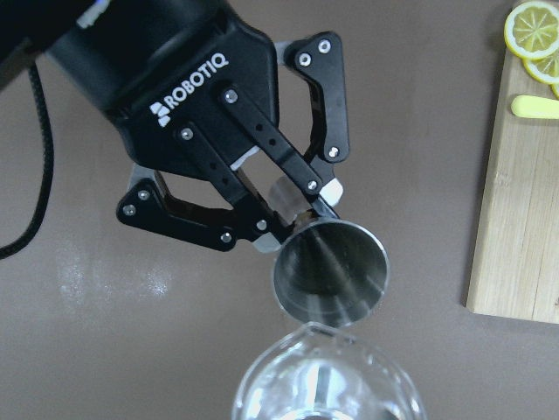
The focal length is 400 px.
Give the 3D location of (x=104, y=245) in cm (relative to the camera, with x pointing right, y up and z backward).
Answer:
(-19.7, -4.1, -45.1)

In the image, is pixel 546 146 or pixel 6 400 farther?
pixel 6 400

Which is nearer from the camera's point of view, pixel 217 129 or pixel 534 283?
pixel 217 129

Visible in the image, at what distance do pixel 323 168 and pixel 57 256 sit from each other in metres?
0.376

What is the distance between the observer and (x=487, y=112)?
1.422 feet

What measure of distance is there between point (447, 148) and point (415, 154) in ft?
0.115

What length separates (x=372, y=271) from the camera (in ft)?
0.569

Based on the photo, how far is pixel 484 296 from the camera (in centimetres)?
42.9

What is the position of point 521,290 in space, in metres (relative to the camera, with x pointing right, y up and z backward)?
(0.255, -0.086, -0.427)

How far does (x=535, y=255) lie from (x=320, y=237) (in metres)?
0.331

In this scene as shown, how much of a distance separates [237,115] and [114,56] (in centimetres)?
5.5

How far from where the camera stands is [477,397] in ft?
1.483

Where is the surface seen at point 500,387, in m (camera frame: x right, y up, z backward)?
(0.247, -0.200, -0.451)

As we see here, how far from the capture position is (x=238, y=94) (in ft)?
0.601

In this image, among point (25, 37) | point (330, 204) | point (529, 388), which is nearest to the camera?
point (25, 37)

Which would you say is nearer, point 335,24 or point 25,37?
point 25,37

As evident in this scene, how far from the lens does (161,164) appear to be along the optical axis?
193mm

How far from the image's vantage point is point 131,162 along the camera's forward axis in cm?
44.6

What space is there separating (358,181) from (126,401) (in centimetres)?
36.2

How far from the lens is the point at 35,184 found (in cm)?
44.9

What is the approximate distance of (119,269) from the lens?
0.453 m

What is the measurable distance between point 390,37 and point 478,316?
31.9 cm

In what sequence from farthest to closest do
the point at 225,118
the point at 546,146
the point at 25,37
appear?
the point at 546,146 > the point at 225,118 > the point at 25,37
